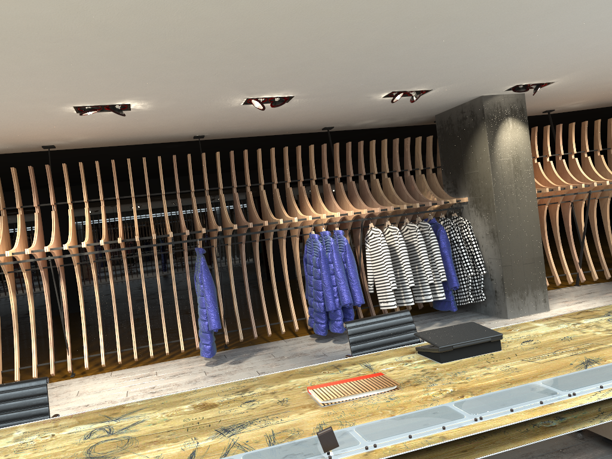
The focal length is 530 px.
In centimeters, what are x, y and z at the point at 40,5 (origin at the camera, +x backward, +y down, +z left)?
(-272, -110, 136)

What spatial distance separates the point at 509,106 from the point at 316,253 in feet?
10.0

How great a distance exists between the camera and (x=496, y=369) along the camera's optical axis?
7.87ft

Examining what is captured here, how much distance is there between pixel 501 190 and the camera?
6564 mm

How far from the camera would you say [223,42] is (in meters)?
3.58

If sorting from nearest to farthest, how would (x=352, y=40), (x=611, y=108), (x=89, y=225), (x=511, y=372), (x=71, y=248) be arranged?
1. (x=511, y=372)
2. (x=352, y=40)
3. (x=71, y=248)
4. (x=89, y=225)
5. (x=611, y=108)

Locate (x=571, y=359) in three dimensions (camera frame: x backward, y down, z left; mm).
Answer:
(-2417, 634, -1212)

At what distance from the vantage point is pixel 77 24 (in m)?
3.01

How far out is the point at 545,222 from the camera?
8167 mm

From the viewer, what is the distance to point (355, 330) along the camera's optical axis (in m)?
3.29

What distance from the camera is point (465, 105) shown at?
687 centimetres

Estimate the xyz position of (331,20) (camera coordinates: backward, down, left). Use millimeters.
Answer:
(-3404, -1287, -163)

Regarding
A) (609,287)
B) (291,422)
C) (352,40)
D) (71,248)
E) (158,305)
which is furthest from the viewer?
(158,305)

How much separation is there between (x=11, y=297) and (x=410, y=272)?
469 centimetres

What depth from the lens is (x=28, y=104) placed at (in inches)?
179

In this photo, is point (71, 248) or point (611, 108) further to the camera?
point (611, 108)

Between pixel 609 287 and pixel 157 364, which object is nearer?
pixel 157 364

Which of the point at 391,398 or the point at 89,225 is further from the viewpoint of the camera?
the point at 89,225

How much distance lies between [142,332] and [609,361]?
24.9 ft

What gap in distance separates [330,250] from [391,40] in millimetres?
2913

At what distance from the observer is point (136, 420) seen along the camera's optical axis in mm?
2288

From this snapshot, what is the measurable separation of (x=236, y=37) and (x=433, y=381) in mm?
2477

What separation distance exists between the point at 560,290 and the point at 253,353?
4771 mm
